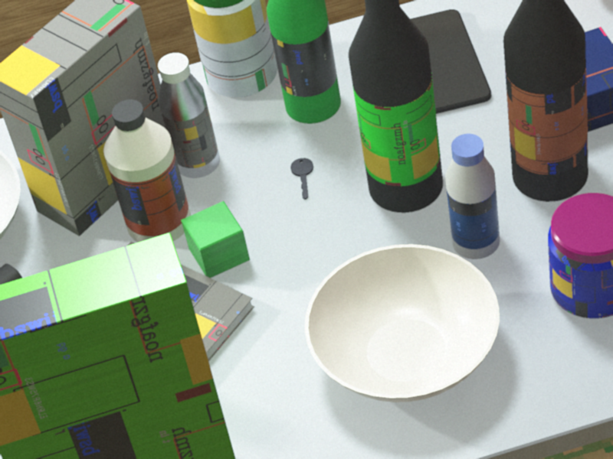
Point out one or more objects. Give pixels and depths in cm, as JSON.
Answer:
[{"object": "phone", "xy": [453, 62], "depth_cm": 196.6}]

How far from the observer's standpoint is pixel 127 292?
1.410 metres

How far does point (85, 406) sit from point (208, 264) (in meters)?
0.352

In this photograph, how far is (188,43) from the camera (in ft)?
7.411

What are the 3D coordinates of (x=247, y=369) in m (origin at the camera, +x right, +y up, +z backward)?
(-0.056, -0.132, -1.741)

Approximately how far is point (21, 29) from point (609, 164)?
2.413ft

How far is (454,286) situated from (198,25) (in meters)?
0.406

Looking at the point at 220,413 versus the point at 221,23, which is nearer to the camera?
the point at 220,413

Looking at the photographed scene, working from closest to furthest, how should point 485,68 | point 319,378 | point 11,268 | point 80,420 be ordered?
1. point 80,420
2. point 319,378
3. point 11,268
4. point 485,68

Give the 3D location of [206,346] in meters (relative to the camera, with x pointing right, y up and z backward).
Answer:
(-0.094, -0.111, -1.747)

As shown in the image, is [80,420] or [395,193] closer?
[80,420]

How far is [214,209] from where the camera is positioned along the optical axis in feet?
5.961

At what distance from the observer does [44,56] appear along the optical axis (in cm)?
176.8

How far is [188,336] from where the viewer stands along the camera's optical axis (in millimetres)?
1456

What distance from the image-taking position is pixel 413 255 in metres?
1.751

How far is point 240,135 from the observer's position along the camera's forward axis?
1947 mm

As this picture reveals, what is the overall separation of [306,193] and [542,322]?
291 millimetres

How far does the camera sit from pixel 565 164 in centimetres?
179.3
